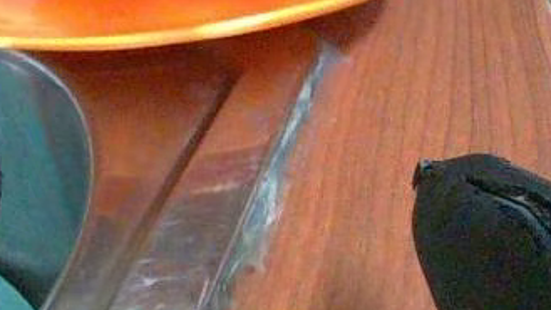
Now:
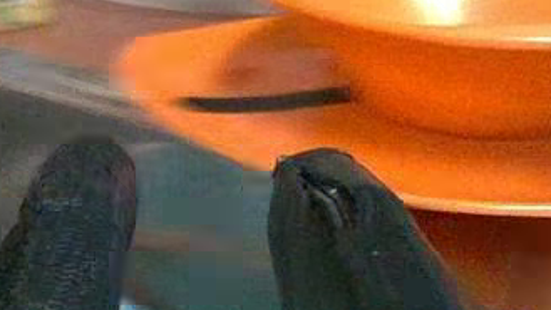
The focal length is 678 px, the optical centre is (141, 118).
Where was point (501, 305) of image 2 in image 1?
[175, 139]
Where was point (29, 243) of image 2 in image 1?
on the gripper
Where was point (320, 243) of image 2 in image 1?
on the gripper
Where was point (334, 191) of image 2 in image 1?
on the gripper
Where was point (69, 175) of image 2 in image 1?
on the gripper
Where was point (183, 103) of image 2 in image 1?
out of view
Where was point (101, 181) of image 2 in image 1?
on the gripper
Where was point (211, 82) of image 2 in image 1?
out of view
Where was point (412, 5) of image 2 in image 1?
out of view
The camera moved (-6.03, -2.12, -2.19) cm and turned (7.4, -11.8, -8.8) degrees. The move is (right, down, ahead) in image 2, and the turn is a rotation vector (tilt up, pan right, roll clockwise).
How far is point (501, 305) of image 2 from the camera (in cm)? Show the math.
Same point in image 1: (175, 139)
Lens distortion: small
With the camera's turn undone = (175, 139) rotated by (-7.4, 11.8, 8.8) degrees = (309, 246)
Shift in x = 309 - 501 = -192 px
Pixels from centre = 309 - 141 = 168 px
Depth = (focal length * move right - pixels from centre * move ahead) / shift = (678 * (-6.03) - 168 * (-2.19)) / (-192) = (-4088.34 - (-367.92)) / (-192) = -3720.42 / (-192) = 19.4 cm
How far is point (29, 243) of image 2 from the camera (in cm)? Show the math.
Same point in image 1: it moves with the camera, so can't triangulate
Depth: about 7.2 cm
